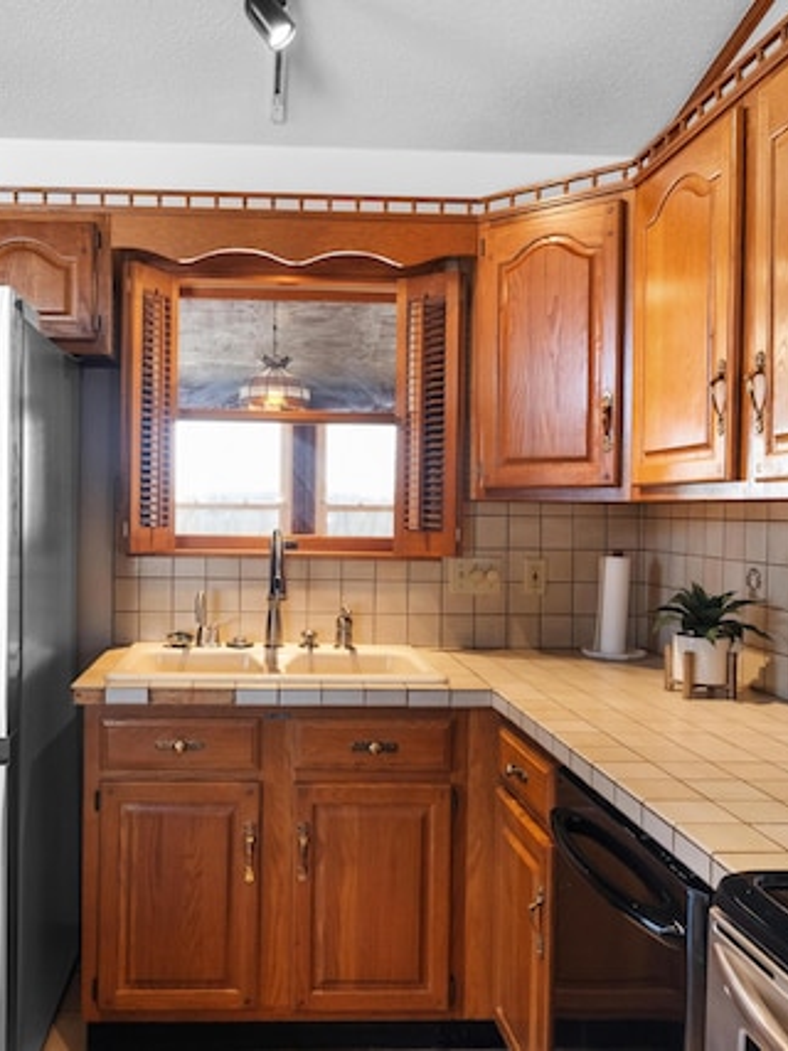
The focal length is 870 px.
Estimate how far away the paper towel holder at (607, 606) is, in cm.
240.6
